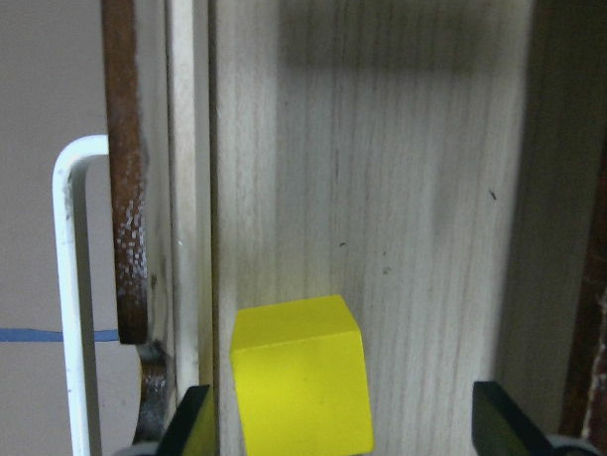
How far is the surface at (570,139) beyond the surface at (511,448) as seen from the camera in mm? Roughly 90 millimeters
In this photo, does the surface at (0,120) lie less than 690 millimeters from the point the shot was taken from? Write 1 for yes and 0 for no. 1
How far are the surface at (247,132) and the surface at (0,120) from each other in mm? Roughly 211 millimeters
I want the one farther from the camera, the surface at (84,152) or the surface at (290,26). The surface at (290,26)
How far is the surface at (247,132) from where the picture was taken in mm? Roughly 193 millimeters
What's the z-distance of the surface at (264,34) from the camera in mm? Roughly 187 millimeters
